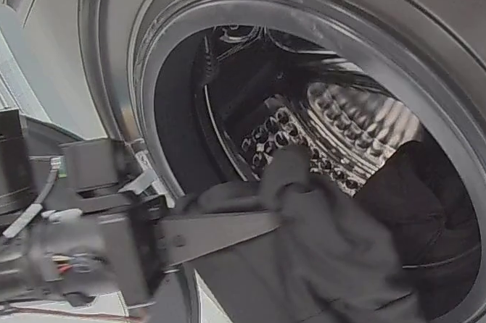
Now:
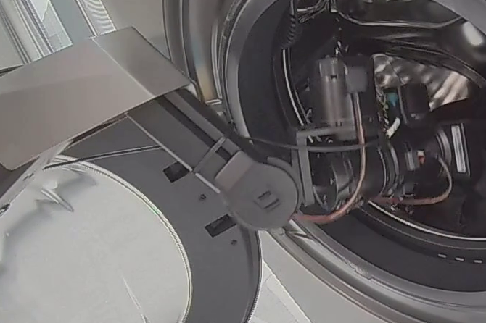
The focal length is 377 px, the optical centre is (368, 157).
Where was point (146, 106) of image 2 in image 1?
moved
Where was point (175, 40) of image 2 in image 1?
[96, 81]
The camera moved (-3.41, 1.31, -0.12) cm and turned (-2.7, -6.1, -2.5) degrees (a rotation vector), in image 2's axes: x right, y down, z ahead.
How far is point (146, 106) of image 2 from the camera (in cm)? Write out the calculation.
Same point in image 1: it moved, so can't triangulate
Depth ≈ 22.9 cm
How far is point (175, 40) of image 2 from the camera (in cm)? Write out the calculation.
Same point in image 1: (96, 81)
Lens distortion: too large to triangulate
Depth ≈ 31.3 cm
